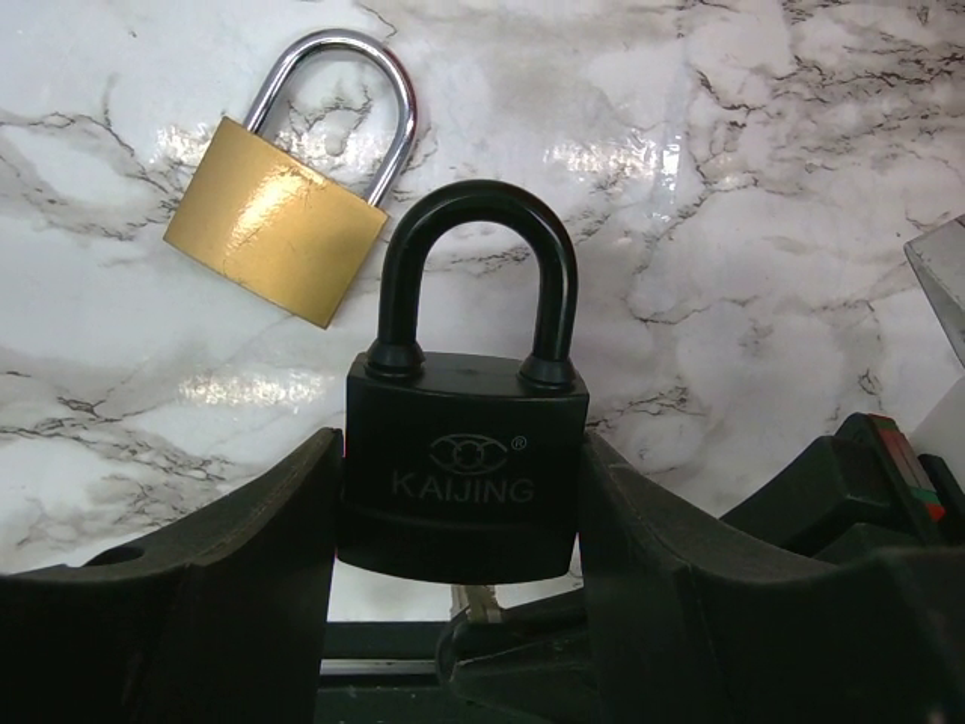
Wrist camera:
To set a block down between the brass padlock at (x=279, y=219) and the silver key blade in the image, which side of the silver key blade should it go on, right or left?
Left.
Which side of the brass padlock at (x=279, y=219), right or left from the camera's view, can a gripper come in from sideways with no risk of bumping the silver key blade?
Left.
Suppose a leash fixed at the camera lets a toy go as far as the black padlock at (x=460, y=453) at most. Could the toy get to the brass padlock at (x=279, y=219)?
No.
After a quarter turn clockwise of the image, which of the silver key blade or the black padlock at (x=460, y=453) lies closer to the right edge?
The black padlock.
